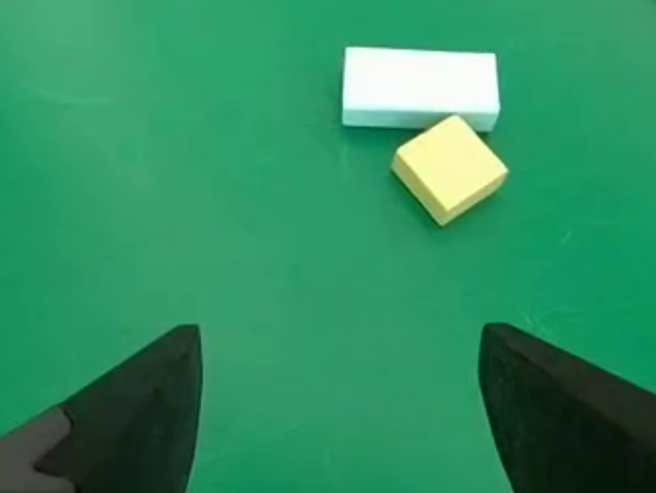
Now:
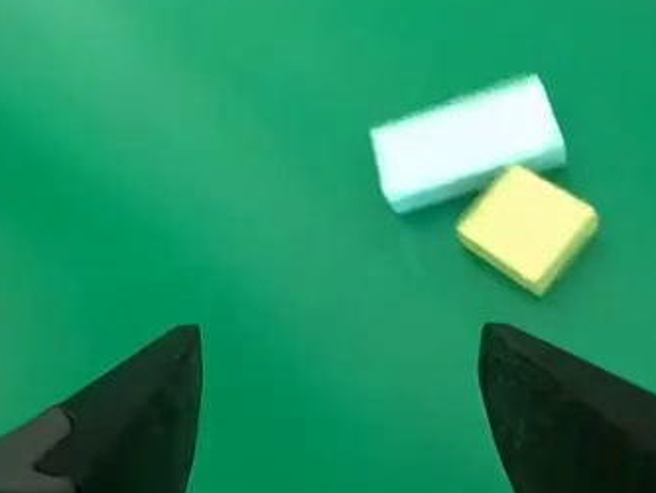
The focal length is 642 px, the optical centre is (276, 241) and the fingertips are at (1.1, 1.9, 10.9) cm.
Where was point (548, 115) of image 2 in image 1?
[494, 85]
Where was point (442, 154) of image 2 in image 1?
[403, 86]
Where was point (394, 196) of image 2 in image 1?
[350, 109]
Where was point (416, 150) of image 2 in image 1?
[382, 76]
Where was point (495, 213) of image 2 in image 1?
[431, 151]
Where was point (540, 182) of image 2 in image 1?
[475, 134]
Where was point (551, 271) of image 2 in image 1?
[460, 207]
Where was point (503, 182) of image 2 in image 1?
[442, 124]
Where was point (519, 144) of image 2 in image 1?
[466, 101]
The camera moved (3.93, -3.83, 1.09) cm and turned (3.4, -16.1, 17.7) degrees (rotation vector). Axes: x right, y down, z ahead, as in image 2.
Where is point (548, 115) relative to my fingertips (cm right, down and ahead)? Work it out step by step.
In image 1: (494, 85)
Lens distortion: small
Corrected for the turn = (494, 85) rotated by (-3.4, 16.1, -17.7) degrees = (650, 11)
Parallax in y = 11 - 115 = -104 px
Pixels from centre = 11 - 241 = -230 px
Depth = (focal length * move down - pixels from centre * move ahead) / parallax = (642 * (-3.83) - (-230) * 1.09) / (-104) = (-2458.86 - (-250.7)) / (-104) = -2208.16 / (-104) = 21.2 cm
Right of the camera = (x - centre x) * depth / focal length = (548 - 276) * 21.2 / 642 = 9.0 cm
Down from the camera = (y - centre y) * depth / focal length = (115 - 241) * 21.2 / 642 = -4.2 cm
From the fingertips = (right, down, depth) - fingertips = (9.0, -4.2, 21.2) - (1.1, 1.9, 10.9) = (7.9, -6.1, 10.3) cm
Is that point where the fingertips would close? no
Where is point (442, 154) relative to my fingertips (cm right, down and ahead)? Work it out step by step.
In image 1: (403, 86)
Lens distortion: small
Corrected for the turn = (403, 86) rotated by (-3.4, 16.1, -17.7) degrees = (546, 51)
Parallax in x = 546 - 442 = 104 px
Pixels from centre = 546 - 276 = 270 px
Depth = (focal length * move right - pixels from centre * move ahead) / parallax = (642 * 3.93 - 270 * 1.09) / 104 = (2523.06 - 294.3) / 104 = 2228.76 / 104 = 21.4 cm
Right of the camera = (x - centre x) * depth / focal length = (442 - 276) * 21.4 / 642 = 5.5 cm
Down from the camera = (y - centre y) * depth / focal length = (154 - 241) * 21.4 / 642 = -2.9 cm
From the fingertips = (right, down, depth) - fingertips = (5.5, -2.9, 21.4) - (1.1, 1.9, 10.9) = (4.4, -4.8, 10.5) cm
Is that point where the fingertips would close? no
